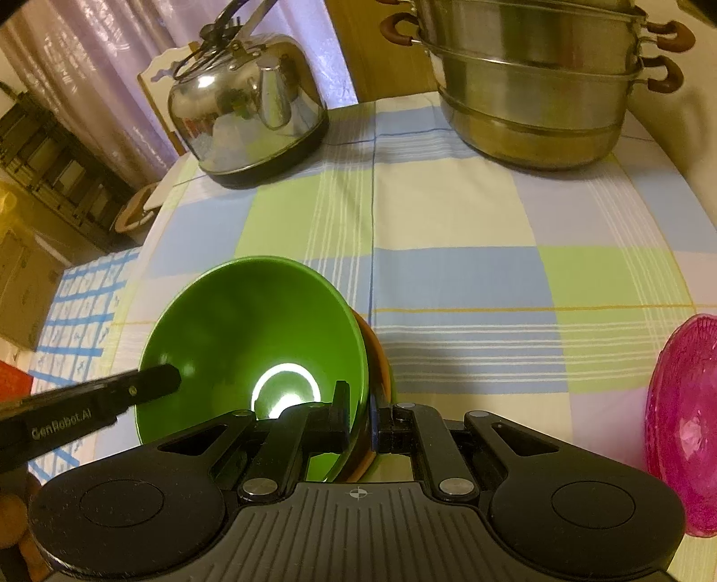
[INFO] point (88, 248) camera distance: 1513 mm.
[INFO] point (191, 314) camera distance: 183 mm.
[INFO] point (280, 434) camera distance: 78 mm.
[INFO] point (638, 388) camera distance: 202 mm.
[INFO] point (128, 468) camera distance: 54 mm.
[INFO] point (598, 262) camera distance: 266 mm.
